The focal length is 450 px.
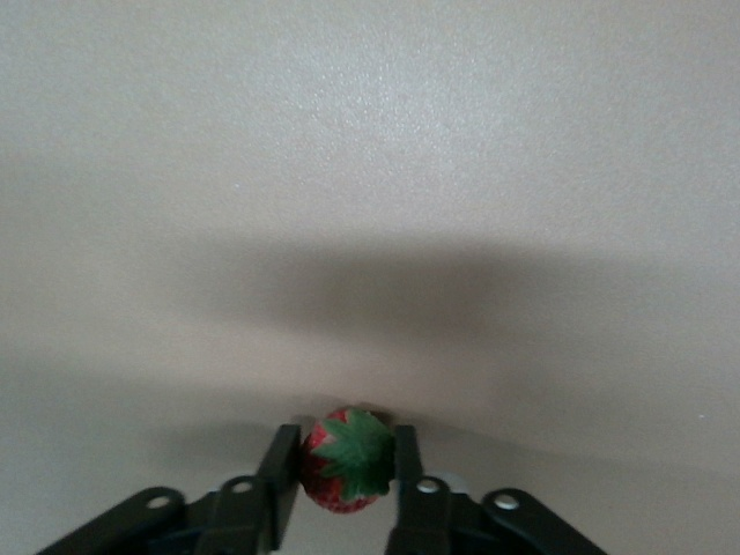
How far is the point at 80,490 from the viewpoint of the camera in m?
0.178

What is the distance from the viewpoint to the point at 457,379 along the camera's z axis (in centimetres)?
15.6

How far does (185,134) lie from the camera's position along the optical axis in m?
0.150

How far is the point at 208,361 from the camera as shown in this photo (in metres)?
0.163

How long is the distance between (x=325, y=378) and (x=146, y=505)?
0.224ft

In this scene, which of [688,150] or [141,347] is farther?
[141,347]

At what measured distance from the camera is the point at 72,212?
0.519 feet

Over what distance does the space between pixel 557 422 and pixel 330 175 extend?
115 millimetres

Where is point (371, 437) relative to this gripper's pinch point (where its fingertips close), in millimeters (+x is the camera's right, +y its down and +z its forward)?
(10, -12, -18)

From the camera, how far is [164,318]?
0.162 metres

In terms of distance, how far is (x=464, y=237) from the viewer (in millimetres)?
147

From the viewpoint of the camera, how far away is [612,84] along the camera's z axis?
5.30 inches

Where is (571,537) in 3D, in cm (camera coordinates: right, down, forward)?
(4.3, 5.5, 9.6)

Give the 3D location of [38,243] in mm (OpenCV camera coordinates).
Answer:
(-122, -14, 161)

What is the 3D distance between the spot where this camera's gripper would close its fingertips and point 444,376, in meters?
0.047

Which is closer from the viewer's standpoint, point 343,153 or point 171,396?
point 343,153

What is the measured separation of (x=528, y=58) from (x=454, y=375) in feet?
0.342

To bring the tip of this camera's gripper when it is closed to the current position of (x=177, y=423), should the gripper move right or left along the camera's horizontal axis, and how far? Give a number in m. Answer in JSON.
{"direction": "left", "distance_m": 0.064}

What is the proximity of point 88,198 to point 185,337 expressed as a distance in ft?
0.195

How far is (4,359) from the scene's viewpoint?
0.171 m

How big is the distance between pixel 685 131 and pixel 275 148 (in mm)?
128

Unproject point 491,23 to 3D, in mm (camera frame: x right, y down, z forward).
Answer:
(36, -79, 135)

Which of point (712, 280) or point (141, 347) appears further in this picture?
point (141, 347)

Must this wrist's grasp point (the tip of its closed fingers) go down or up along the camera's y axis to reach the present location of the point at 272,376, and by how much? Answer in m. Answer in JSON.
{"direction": "up", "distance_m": 0.028}

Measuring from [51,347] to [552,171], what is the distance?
0.624ft
